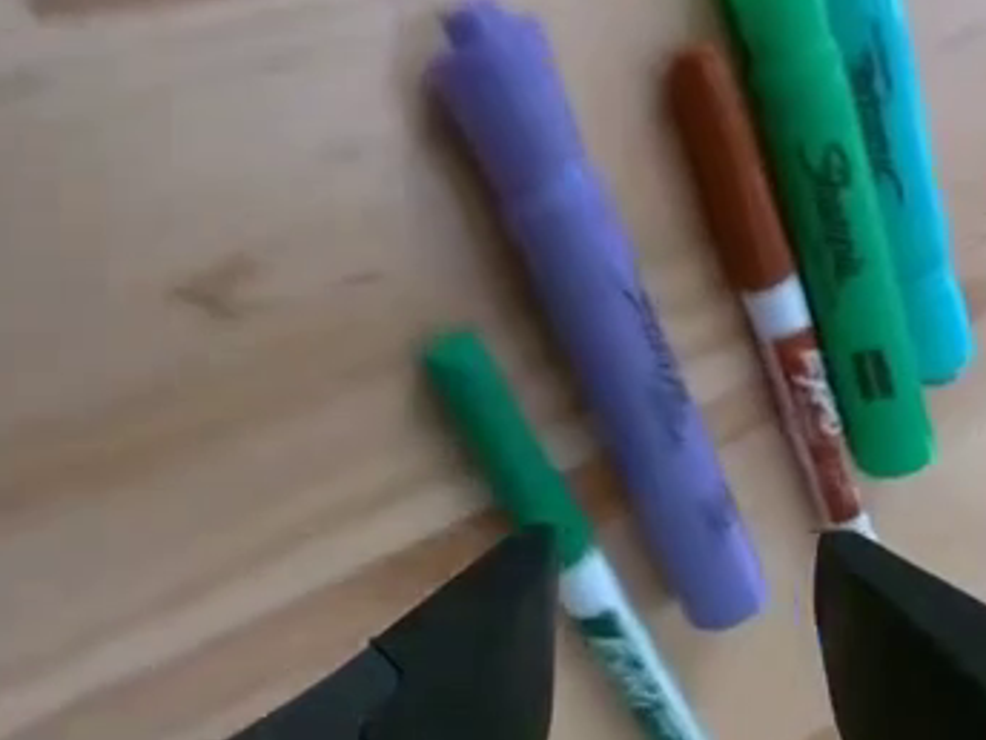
In the camera view, does sliding the purple marker @ (597, 348) away from the thin brown-capped marker @ (760, 279) mean moving it left or right?
=> left
If the gripper is at the image centre, which way, left or right, must it move in the image to get away from the green marker @ (821, 179)?
=> left
To crop the purple marker @ (597, 348) out of this picture while leaving the green marker @ (821, 179) in, which edge, right or left, should the crop come from?
=> left
